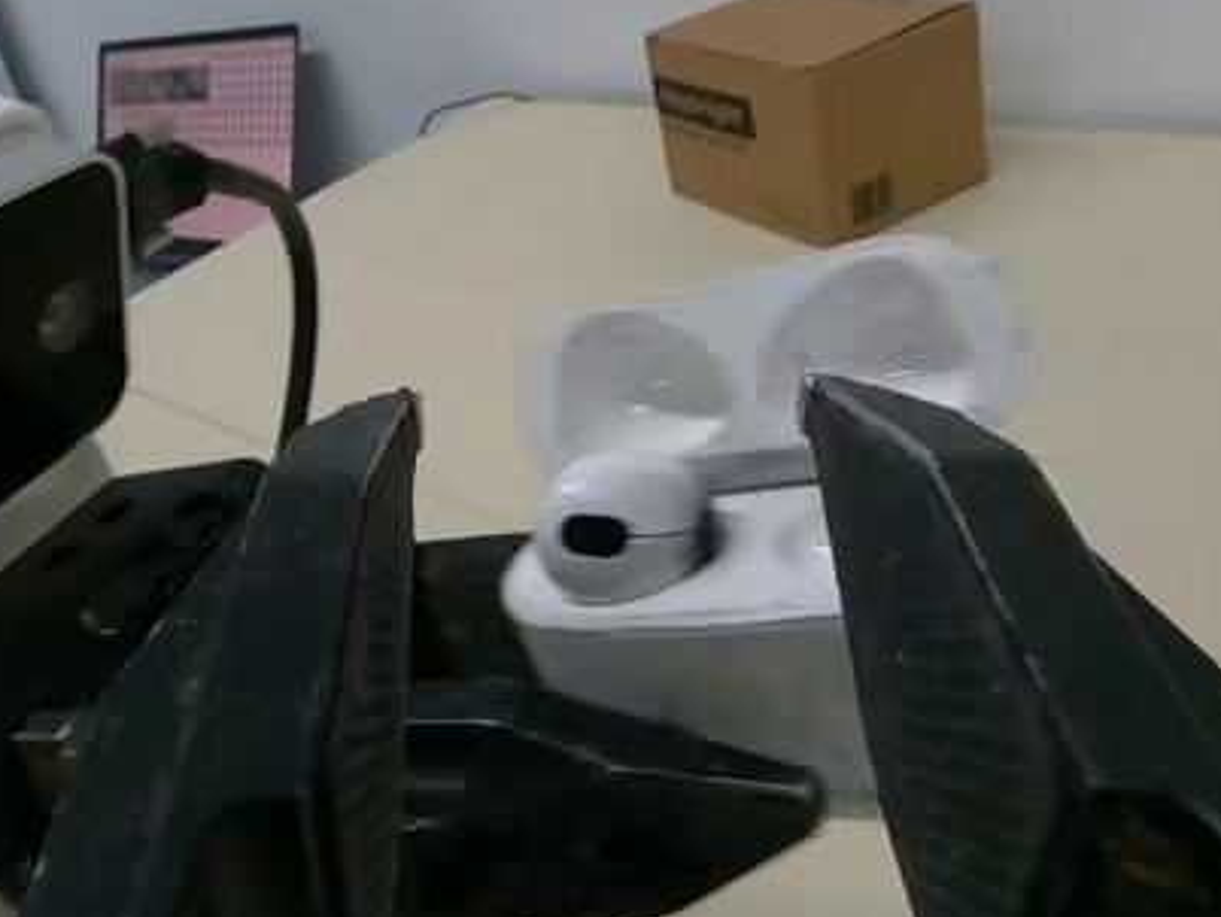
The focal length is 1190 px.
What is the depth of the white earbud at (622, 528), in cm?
11.9
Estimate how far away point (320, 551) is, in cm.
7.2
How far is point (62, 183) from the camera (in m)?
0.15
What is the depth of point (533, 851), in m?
0.11
